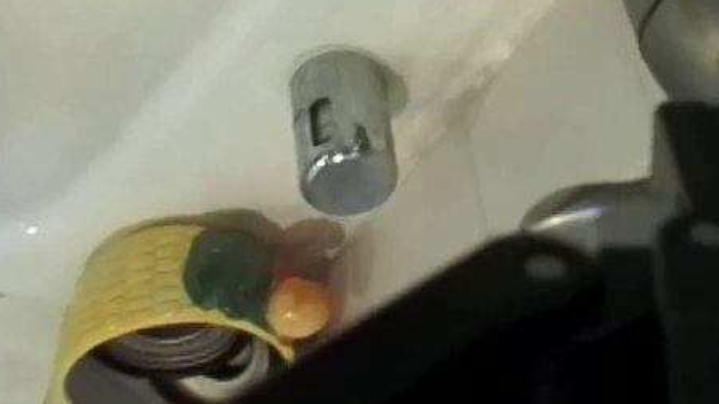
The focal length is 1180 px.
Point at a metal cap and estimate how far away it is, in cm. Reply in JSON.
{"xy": [345, 127], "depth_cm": 50.5}
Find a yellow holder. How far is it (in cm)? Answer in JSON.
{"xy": [161, 338], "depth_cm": 60.2}
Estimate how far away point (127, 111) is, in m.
0.576
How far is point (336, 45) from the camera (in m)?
0.539
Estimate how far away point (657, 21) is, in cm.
32.1
